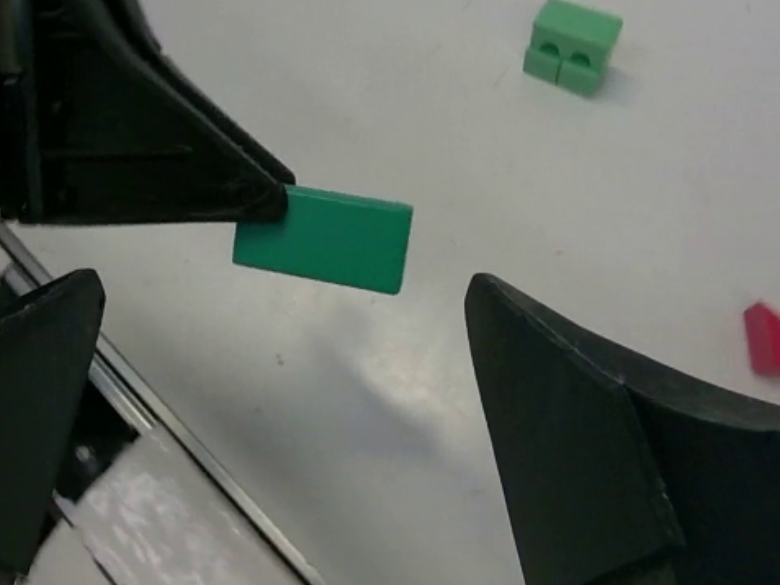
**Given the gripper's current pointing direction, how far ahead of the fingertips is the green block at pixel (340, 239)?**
4.9 centimeters or so.

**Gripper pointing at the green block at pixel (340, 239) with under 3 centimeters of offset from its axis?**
Nope

